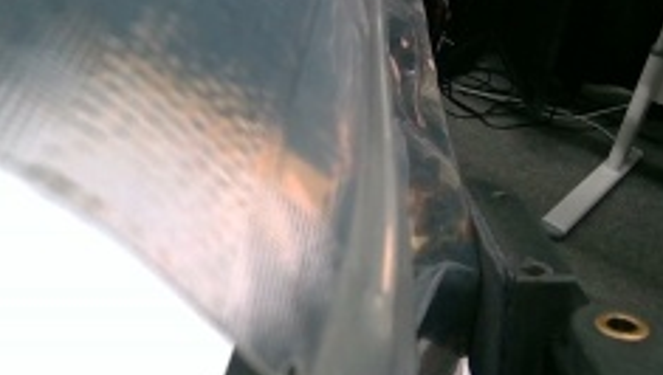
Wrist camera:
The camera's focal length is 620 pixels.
Range to the surface at <633, 362>? No need to be exact. Say it as you would aloud. Six centimetres.
The surface at <653, 71> is it farther from camera than the surface at <447, 57>? (yes/no) No.
how far away is the surface at <435, 26> from the camera in this shot
No need to be exact. Say it as you would aloud. One hundred ninety-two centimetres.
What is the distance between the camera and the surface at <607, 274>? No need to be exact. Say it as you would aloud. One hundred forty centimetres.
In this image, is the surface at <655, 100> over 220 centimetres away from the camera? (yes/no) No.
What is the distance between the camera and the surface at <509, 136>? No need to be exact. Say it as you would aloud. One hundred eighty-three centimetres.
how far between the surface at <653, 71> and the surface at <447, 57>
No need to be exact. Say it as you would aloud. Sixty-nine centimetres.
